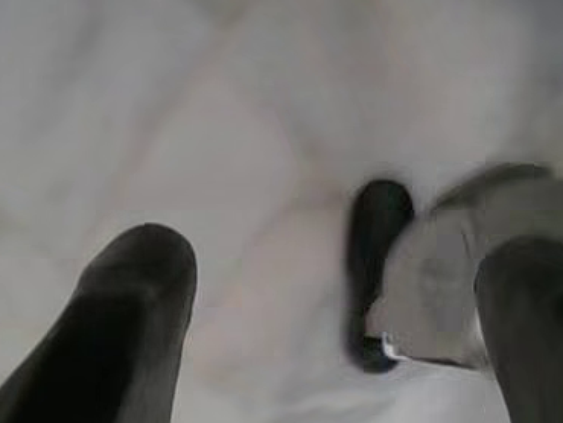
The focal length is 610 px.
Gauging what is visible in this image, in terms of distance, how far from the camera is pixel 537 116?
60.6cm

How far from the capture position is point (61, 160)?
1.986ft

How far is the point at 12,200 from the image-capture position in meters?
0.610

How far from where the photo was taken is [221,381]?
63.2cm

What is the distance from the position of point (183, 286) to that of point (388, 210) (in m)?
0.511

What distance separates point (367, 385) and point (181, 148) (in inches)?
12.06

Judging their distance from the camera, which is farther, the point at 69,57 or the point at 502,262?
the point at 69,57

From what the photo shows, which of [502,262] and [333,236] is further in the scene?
[333,236]

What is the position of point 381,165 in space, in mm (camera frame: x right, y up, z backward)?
(97, 44, -606)

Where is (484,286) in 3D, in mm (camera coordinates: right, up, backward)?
(34, -13, -103)

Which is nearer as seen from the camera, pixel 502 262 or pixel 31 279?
pixel 502 262

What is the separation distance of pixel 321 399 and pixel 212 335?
13.2 cm

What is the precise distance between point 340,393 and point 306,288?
0.118m

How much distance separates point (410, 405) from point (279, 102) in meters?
0.338

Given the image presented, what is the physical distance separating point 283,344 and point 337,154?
7.87 inches

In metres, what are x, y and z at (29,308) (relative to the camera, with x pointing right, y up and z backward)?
(-0.257, -0.099, -0.625)

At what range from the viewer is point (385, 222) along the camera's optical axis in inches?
23.32

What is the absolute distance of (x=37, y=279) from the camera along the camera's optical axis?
2.039 ft

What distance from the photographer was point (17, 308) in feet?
2.051

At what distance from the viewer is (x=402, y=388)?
630 mm

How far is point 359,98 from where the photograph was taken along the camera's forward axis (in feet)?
1.961
